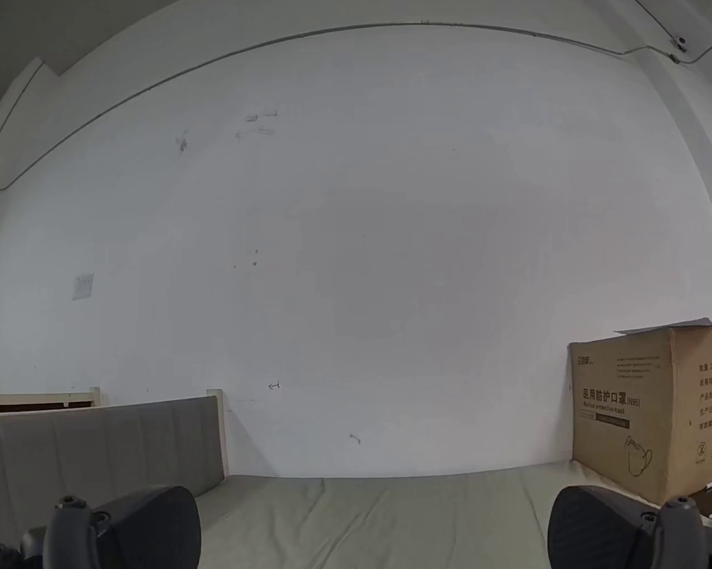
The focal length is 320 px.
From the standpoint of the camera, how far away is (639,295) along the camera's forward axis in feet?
3.692

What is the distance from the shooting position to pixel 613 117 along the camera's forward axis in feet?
4.587

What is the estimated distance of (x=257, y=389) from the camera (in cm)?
125.8

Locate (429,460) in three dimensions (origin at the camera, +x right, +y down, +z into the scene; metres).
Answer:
(0.284, 0.677, 1.085)

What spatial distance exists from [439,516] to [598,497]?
878 millimetres

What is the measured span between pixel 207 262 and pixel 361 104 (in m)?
1.141

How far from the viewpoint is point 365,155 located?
148.8 cm

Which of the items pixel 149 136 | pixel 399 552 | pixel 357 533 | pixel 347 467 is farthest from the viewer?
pixel 149 136

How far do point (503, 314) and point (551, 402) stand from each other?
0.421 meters

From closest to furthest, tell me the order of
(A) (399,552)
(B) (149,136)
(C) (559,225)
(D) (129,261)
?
1. (A) (399,552)
2. (C) (559,225)
3. (D) (129,261)
4. (B) (149,136)

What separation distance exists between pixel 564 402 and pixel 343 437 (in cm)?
93.3

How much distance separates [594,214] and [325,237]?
1.288 meters

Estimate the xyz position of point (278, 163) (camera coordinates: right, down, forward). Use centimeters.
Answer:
(-39.2, -62.5, 155.1)

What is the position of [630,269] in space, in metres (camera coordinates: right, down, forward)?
(1.293, -0.134, 1.164)

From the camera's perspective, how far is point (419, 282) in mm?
1283

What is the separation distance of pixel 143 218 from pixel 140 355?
0.797 m

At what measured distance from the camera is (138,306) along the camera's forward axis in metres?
1.465

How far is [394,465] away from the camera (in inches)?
43.22

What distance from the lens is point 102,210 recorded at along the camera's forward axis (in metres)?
1.710

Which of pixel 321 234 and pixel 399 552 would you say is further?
pixel 321 234

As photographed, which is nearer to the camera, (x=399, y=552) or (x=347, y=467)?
(x=399, y=552)

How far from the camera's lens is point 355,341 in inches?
49.42

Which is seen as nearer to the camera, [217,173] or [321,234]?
[321,234]
